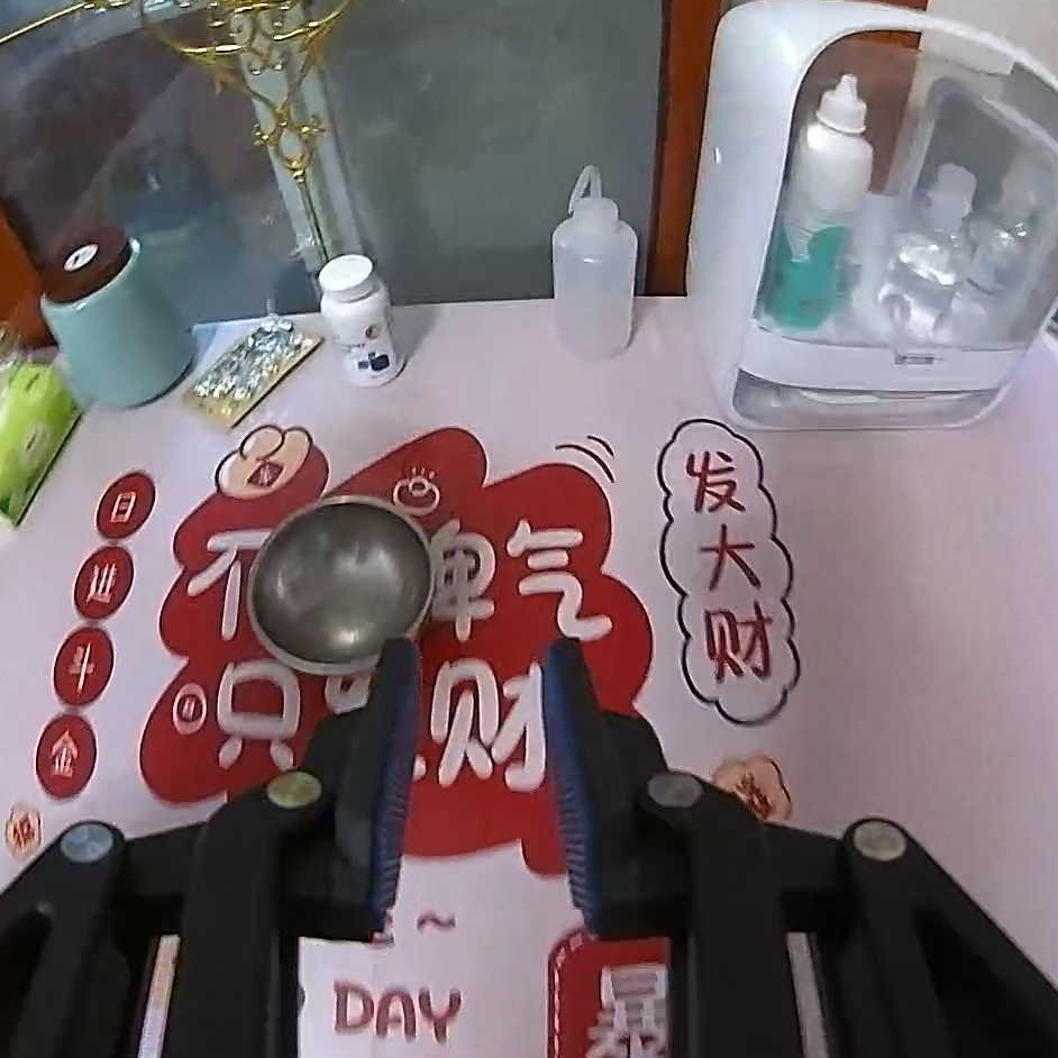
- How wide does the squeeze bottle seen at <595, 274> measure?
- Probably around 6.1 centimeters.
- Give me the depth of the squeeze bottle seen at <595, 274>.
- Roughly 46.5 centimeters from the viewpoint.
